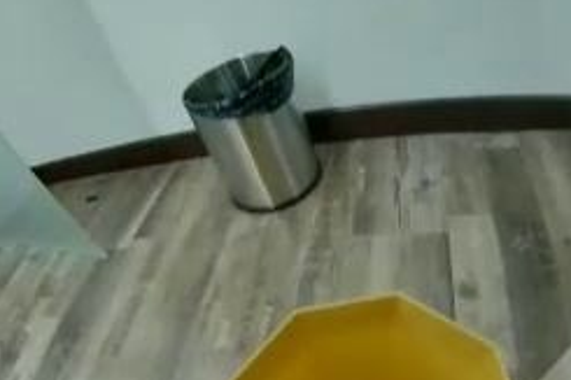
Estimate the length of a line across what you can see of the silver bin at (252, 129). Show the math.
True span: about 21.2 cm
Opposite edges: (206, 150), (301, 118)
Span in pixels = sqrt((301 - 206)^2 + (150 - 118)^2) = 100 px
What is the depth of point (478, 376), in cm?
26.5
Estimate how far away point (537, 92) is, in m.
0.750
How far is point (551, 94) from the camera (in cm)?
74.7
